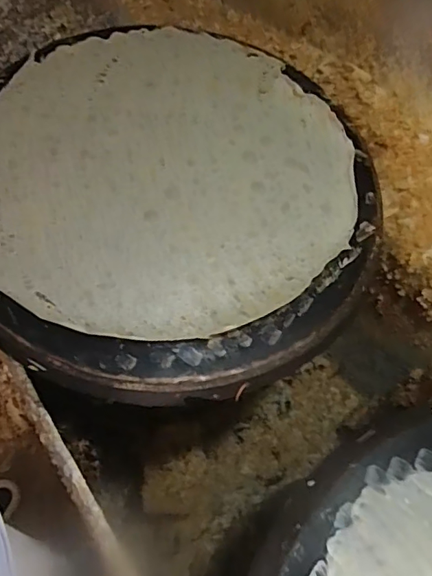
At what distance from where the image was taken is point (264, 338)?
59.0 cm

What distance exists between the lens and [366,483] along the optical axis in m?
0.53

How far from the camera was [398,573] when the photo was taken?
1.620ft

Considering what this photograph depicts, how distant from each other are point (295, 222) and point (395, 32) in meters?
0.36

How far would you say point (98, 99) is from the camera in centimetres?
64.9

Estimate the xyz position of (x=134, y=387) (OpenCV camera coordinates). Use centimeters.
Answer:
(-9.4, 11.2, 54.6)

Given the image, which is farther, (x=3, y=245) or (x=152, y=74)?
(x=152, y=74)

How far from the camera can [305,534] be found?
20.06 inches

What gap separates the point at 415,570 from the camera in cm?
49.5

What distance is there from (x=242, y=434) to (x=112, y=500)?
1.107 ft

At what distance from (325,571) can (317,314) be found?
10.62 inches

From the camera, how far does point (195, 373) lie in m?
0.56

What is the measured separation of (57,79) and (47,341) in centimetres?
37.6

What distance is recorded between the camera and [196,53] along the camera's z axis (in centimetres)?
72.5

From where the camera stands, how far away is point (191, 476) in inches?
37.48

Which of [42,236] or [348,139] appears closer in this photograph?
[42,236]

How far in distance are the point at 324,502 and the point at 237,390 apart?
14.4cm

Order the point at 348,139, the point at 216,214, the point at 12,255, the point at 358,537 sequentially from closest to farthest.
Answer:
the point at 358,537, the point at 12,255, the point at 216,214, the point at 348,139

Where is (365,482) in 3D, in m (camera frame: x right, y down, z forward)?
(0.154, 0.202, 0.531)

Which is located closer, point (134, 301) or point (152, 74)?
point (134, 301)

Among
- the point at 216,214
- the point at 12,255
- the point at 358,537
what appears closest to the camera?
the point at 358,537

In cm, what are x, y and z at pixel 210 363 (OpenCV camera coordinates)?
(-0.8, 8.7, 56.8)

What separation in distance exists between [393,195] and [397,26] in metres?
0.26
